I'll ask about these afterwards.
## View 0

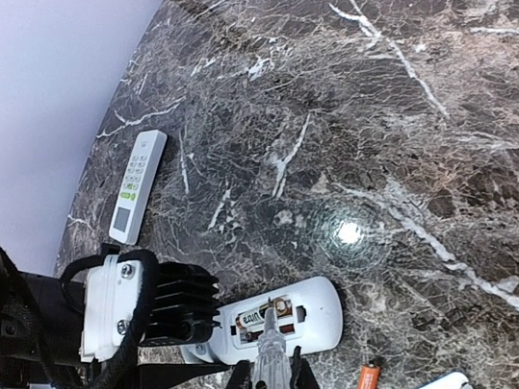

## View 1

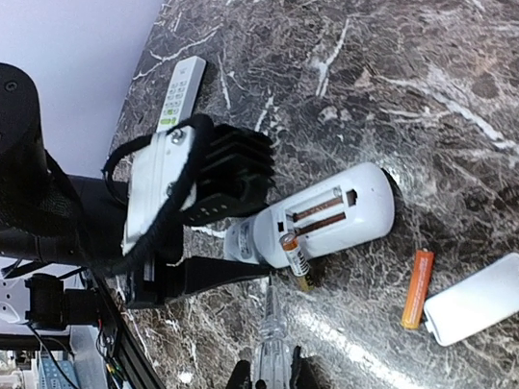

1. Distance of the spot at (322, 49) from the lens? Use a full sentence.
In this image, the depth of the spot at (322, 49) is roughly 243 mm.
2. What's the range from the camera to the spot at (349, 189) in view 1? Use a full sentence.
Measured from the camera, the spot at (349, 189) in view 1 is 185 mm away.
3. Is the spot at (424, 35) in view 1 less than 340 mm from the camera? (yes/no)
Yes.
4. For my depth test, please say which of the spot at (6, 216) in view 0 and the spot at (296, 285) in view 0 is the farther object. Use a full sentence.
Between the spot at (6, 216) in view 0 and the spot at (296, 285) in view 0, the greater distance from the camera belongs to the spot at (6, 216) in view 0.
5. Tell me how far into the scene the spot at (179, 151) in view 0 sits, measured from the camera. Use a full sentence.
Seen from the camera, the spot at (179, 151) in view 0 lies at a depth of 353 mm.
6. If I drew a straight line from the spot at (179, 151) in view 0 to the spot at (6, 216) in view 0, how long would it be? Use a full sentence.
From the spot at (179, 151) in view 0 to the spot at (6, 216) in view 0 it is 427 mm.
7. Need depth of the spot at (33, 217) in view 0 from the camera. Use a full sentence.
Looking through the camera, the spot at (33, 217) in view 0 is about 536 mm away.
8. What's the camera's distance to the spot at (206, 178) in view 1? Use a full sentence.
Along the camera's viewing axis, the spot at (206, 178) in view 1 is 127 mm out.
